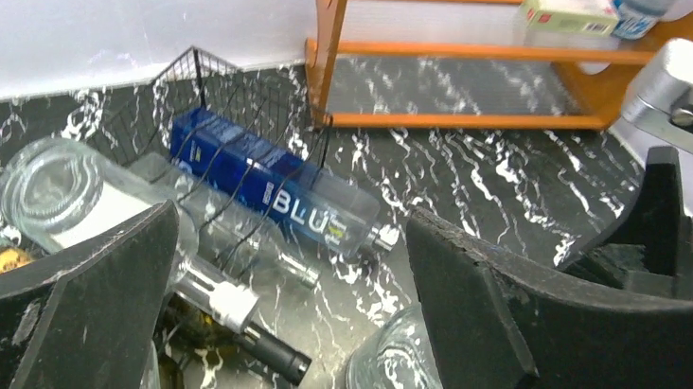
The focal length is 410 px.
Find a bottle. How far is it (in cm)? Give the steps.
Position in the image: (318, 206)
Edges: (172, 130), (392, 245)
Apparent span = √((392 - 172)² + (245 - 130)²) = 248 px
Physical span ≈ 30.6 cm
Distance from the camera = focal length · physical span / apparent span = 410 · 30.6 / 248 = 50.6 cm
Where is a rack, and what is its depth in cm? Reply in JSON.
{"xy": [596, 90], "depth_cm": 67.5}
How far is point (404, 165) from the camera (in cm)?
61.0
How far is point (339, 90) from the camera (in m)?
0.689
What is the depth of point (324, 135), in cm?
63.0
